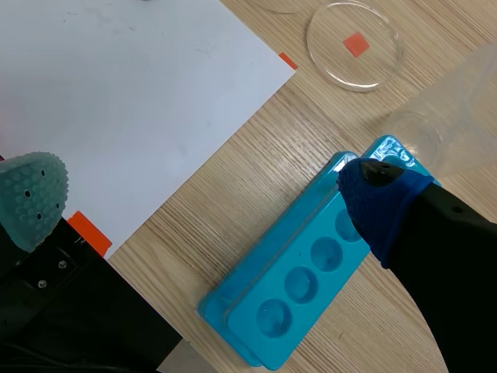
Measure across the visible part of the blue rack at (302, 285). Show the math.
Physical span ≈ 6.2 cm
Opposite edges: (269, 229), (337, 292)
Span in the image = √((337 − 269)² + (292 − 229)²) = 93 px
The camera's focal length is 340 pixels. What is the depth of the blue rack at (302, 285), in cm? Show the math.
Depth = focal length × physical span / span in the image = 340 × 6.2 / 93 = 22.7 cm
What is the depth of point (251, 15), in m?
0.298
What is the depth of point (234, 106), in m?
0.275
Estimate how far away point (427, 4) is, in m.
0.336
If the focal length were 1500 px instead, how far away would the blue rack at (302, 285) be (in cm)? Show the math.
Depth = focal length × physical span / span in the image = 1500 × 6.2 / 93 = 100.0 cm
